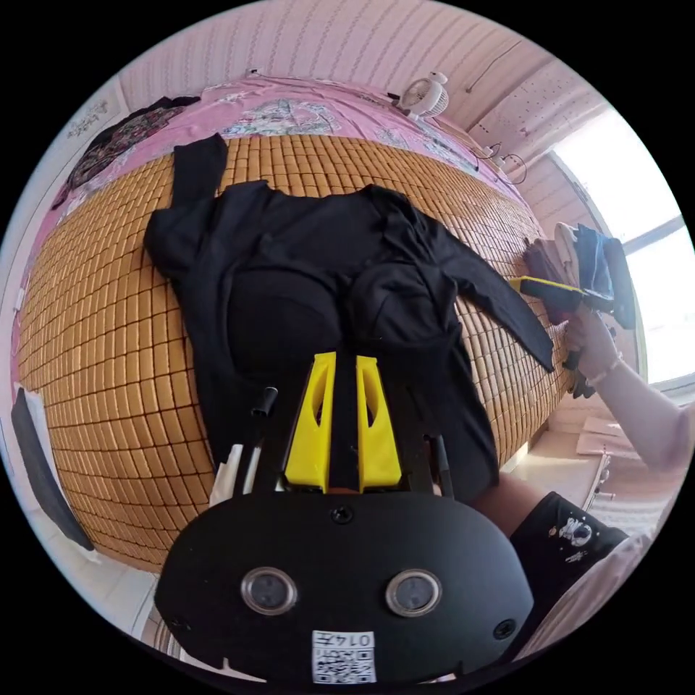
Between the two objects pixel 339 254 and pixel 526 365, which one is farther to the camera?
pixel 526 365

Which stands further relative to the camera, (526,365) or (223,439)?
(526,365)

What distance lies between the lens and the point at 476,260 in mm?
498

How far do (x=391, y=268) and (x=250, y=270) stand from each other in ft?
0.835

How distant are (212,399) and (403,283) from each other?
0.381m

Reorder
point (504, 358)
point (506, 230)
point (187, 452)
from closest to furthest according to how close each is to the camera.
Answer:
point (187, 452) → point (504, 358) → point (506, 230)

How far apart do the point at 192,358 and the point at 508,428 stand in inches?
28.78

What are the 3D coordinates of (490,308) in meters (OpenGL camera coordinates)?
(0.372, 0.125, -0.461)

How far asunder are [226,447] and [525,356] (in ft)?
2.639

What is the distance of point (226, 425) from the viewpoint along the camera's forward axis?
25.2 cm

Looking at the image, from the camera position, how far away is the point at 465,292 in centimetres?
44.5

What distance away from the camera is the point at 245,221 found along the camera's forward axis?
0.988ft

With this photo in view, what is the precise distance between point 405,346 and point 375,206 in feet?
1.131

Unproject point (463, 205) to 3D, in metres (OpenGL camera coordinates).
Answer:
(0.415, 0.547, -0.562)

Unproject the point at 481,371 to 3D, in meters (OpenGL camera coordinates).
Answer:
(0.315, -0.040, -0.431)

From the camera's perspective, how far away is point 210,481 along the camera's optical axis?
0.776 feet

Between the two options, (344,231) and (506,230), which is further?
(506,230)

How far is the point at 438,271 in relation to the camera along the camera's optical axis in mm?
416

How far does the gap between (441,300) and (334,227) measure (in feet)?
0.878

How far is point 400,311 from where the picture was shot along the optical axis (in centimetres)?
35.7

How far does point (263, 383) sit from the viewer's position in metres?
0.275

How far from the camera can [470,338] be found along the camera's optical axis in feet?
1.422

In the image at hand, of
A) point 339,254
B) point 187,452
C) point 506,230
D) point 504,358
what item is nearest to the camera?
point 187,452
